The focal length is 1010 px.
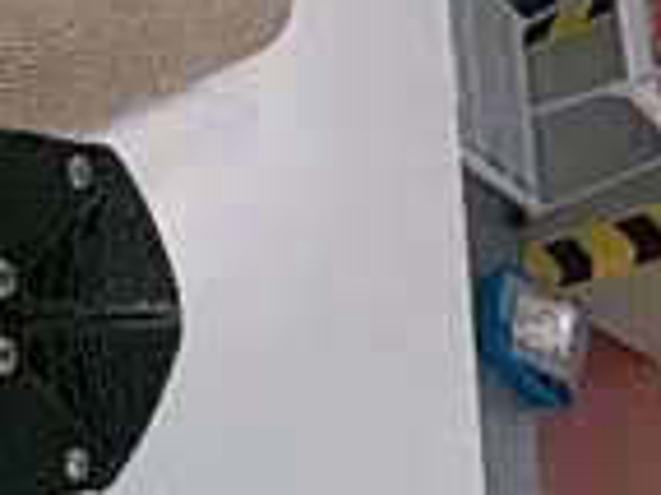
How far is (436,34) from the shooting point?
20.46 inches

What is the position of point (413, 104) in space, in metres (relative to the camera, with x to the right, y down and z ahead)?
(0.041, -0.067, 0.480)

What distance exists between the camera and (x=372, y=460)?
0.38m

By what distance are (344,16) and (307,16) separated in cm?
2.9

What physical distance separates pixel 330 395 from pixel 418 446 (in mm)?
53

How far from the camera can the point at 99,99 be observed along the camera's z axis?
0.28m

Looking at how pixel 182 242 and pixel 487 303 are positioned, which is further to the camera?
pixel 487 303

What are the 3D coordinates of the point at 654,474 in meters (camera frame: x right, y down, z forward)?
(0.939, 0.660, 2.782)

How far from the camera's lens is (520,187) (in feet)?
7.41

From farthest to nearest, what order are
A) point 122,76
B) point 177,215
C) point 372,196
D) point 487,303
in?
point 487,303 → point 372,196 → point 177,215 → point 122,76

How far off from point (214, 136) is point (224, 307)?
64 mm

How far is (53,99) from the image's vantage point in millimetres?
262

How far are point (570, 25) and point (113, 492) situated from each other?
93.10 inches

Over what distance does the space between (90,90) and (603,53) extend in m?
2.27

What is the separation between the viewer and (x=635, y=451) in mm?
2700

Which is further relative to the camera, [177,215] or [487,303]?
[487,303]

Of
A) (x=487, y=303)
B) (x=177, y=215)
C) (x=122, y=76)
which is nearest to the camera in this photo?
(x=122, y=76)

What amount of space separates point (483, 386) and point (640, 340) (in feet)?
2.58

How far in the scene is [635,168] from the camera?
7.054ft

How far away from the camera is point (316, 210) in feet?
1.32

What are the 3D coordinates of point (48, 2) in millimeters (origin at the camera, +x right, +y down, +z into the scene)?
(-66, -59, 264)

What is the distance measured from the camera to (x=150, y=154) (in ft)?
1.13

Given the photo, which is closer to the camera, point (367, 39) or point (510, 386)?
point (367, 39)
